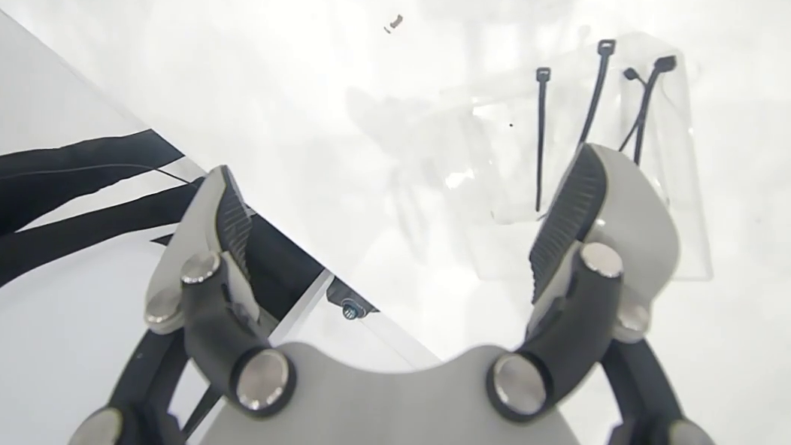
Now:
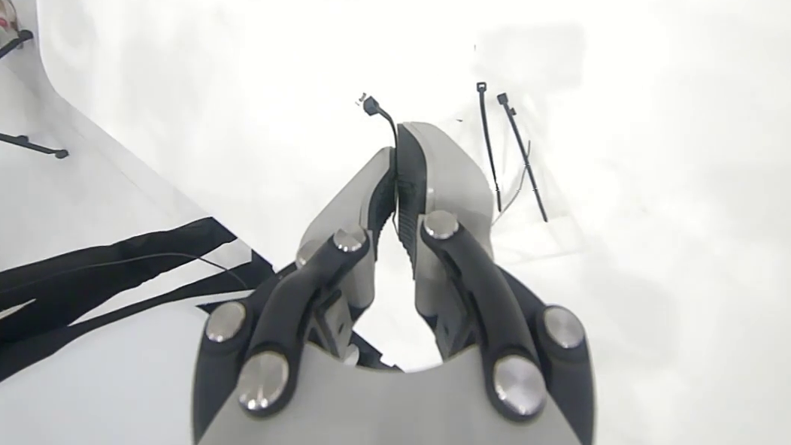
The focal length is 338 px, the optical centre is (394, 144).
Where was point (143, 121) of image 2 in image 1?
[64, 12]
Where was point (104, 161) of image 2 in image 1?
[34, 44]
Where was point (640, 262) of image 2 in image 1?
[746, 279]
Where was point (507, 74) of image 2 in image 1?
[654, 13]
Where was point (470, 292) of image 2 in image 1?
on the gripper
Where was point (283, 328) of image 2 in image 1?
on the gripper
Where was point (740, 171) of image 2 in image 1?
out of view
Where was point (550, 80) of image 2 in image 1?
[723, 33]
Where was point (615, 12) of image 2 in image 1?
out of view
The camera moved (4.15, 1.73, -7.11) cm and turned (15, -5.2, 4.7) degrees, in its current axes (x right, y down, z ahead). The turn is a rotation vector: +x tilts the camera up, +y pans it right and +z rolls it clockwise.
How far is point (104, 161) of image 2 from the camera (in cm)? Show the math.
Same point in image 1: (34, 44)
Lens distortion: small
Without the rotation = (34, 44) rotated by (-15, 5.2, -4.7) degrees = (100, 165)
Disparity in x = 100 - 104 = -4 px, too small to triangulate
Depth by eye ≈ 189.1 cm
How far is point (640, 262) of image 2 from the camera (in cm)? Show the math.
Same point in image 1: (746, 279)
Lens distortion: small
Without the rotation = (746, 279) rotated by (-15, 5.2, -4.7) degrees = (900, 381)
Disparity in x = 900 - 640 = 260 px
Pixels from centre = 900 - 394 = 506 px
Depth = (focal length · move right - pixels from centre · move ahead) / disparity = (338 · 4.15 - 506 · (-7.11)) / 260 = (1402.7 - (-3597.66)) / 260 = 5000.36 / 260 = 19.2 cm
